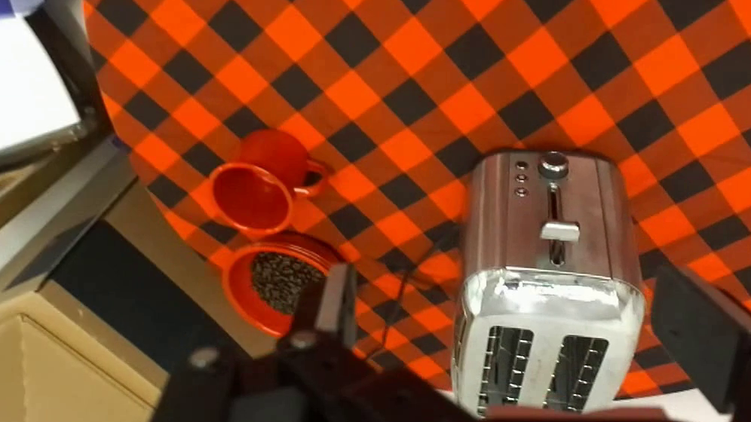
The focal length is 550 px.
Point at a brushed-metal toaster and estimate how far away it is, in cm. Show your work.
Location: (553, 300)
Edges: (463, 278), (642, 294)
Size in pixels = √((642 - 463)² + (294 - 278)²) = 180 px
True size ≈ 14.3 cm
Depth = focal length · true size / size in pixels = 550 · 14.3 / 180 = 43.7 cm
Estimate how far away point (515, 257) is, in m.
0.455
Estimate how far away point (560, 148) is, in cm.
55.1
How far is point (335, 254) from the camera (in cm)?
70.8
